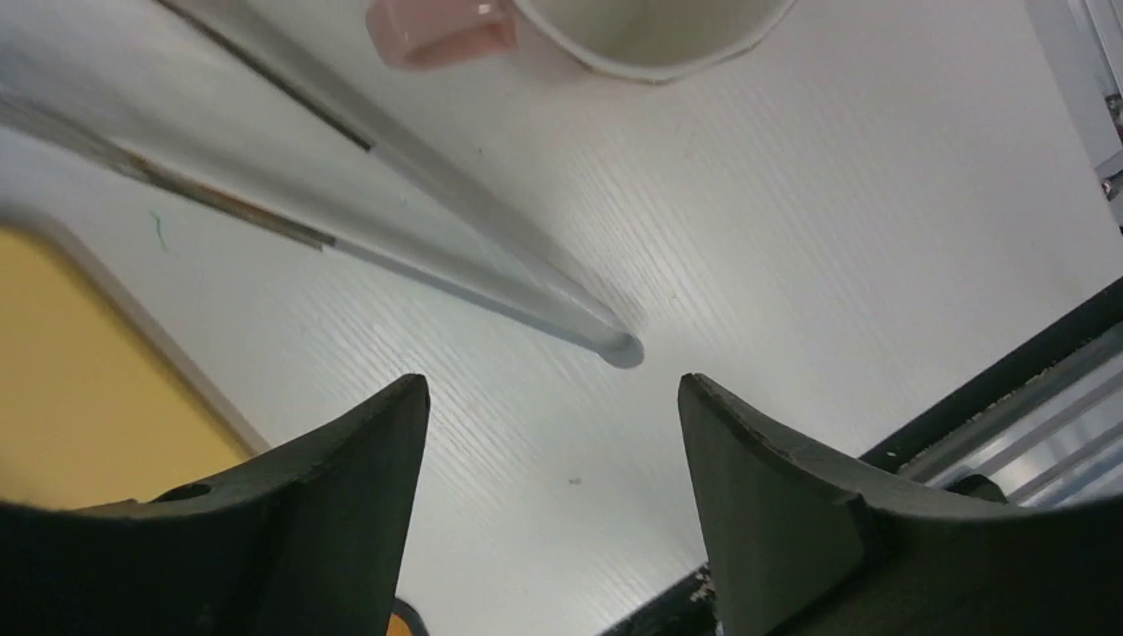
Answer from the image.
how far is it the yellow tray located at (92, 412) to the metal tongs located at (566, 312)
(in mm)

228

